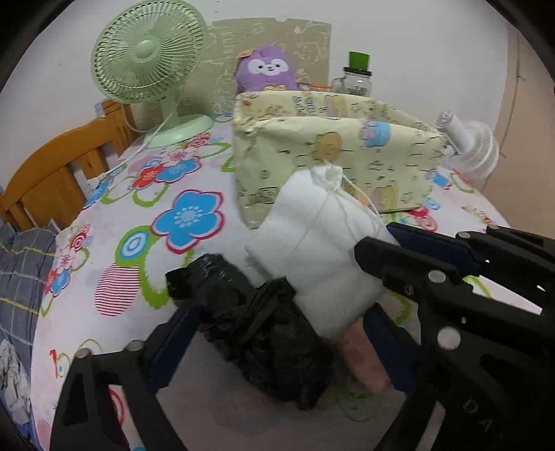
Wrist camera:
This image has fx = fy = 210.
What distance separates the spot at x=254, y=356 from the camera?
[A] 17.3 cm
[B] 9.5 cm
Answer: B
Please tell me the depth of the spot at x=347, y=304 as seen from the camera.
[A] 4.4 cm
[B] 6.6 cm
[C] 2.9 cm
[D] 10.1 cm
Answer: D
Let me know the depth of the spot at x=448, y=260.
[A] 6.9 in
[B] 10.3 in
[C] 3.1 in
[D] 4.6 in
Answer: C
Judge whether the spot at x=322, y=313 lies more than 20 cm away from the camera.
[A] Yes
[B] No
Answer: B
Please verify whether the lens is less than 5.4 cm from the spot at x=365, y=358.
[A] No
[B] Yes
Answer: A
